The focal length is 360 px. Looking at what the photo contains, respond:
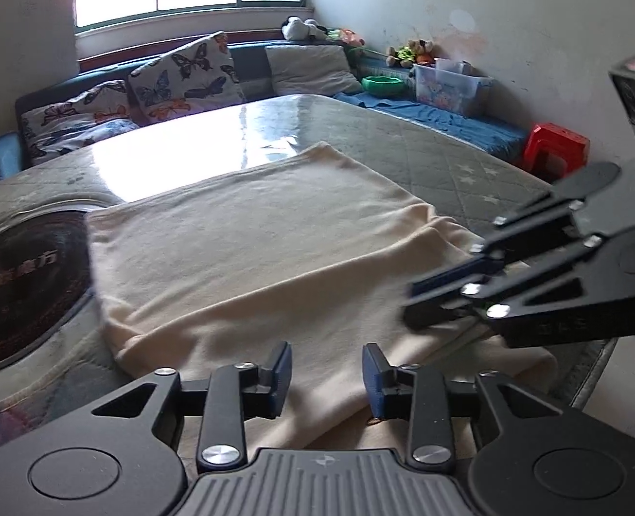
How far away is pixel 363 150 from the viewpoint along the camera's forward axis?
1.489 feet

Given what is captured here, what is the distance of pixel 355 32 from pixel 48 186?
279.3 cm

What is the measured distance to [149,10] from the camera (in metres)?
2.071

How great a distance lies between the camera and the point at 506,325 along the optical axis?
12.9 centimetres

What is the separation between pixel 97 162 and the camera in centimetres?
44.2

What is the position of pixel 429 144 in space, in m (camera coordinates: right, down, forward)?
(0.162, -0.166, 0.491)

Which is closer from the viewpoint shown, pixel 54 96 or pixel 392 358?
pixel 392 358

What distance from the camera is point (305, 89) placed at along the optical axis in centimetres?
208.7

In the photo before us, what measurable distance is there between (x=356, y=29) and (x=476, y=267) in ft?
9.648

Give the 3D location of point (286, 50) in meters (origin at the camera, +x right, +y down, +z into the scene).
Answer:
(-0.205, -1.337, 2.051)

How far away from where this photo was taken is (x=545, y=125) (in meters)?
1.469

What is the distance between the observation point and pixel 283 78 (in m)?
2.107

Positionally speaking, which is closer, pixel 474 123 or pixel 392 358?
pixel 392 358

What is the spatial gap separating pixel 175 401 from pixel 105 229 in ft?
0.853

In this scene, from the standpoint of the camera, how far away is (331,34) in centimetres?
235.4

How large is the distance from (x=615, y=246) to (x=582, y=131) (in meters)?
2.025

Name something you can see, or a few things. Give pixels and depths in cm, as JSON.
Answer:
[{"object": "glossy quilted-pattern desk", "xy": [447, 154], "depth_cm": 46.0}]

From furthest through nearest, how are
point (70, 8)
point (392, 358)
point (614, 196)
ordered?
point (70, 8) → point (392, 358) → point (614, 196)
